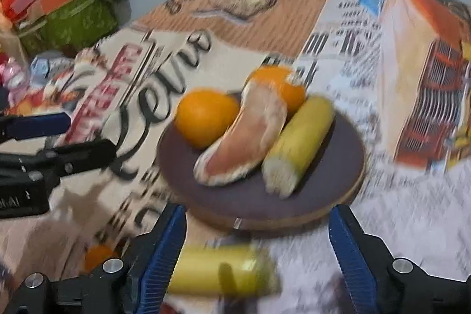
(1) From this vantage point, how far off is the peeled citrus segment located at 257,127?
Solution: Roughly 24.4cm.
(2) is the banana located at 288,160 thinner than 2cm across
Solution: no
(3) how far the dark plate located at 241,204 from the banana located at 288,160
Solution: About 5.0cm.
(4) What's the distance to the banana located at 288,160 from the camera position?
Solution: 21.7cm.
